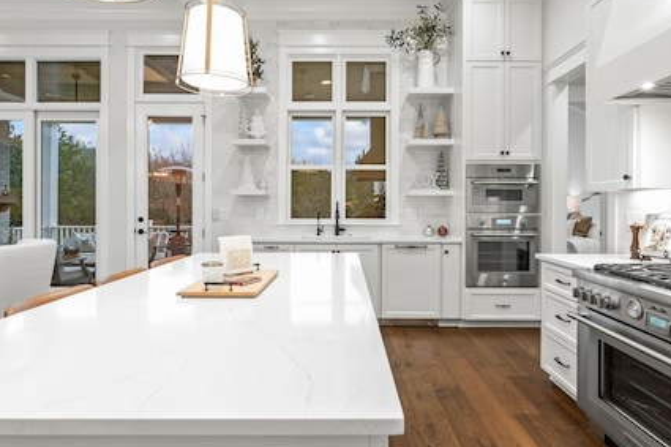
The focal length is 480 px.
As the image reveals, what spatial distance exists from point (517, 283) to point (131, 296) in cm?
370

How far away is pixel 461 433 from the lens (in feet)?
8.33

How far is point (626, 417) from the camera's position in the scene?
215 centimetres

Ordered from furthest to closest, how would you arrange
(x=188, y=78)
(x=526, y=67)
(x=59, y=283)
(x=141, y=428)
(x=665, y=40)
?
(x=59, y=283) → (x=526, y=67) → (x=188, y=78) → (x=665, y=40) → (x=141, y=428)

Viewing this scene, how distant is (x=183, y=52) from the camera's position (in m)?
2.26

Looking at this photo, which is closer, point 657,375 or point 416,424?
point 657,375

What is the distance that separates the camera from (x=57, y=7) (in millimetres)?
5047

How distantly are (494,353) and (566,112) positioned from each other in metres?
2.28

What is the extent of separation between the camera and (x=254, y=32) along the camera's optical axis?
16.7ft

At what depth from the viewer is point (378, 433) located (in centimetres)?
77

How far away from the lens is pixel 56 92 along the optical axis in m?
5.18

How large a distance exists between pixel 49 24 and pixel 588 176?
212 inches

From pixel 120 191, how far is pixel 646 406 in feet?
16.1

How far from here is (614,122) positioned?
9.18 ft

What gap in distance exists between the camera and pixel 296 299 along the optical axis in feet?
5.75

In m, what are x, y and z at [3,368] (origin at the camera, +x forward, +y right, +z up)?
(1.05, -0.69, -0.30)

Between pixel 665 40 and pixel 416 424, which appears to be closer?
pixel 665 40

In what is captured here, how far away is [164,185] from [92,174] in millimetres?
772

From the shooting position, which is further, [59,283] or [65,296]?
[59,283]

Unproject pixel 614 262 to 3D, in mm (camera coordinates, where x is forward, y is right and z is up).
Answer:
(2621, 1540, -214)

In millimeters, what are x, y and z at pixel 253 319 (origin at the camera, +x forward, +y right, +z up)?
(1464, -242, -284)

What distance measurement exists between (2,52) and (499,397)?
5.72 meters

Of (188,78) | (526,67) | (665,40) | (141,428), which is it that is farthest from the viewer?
(526,67)
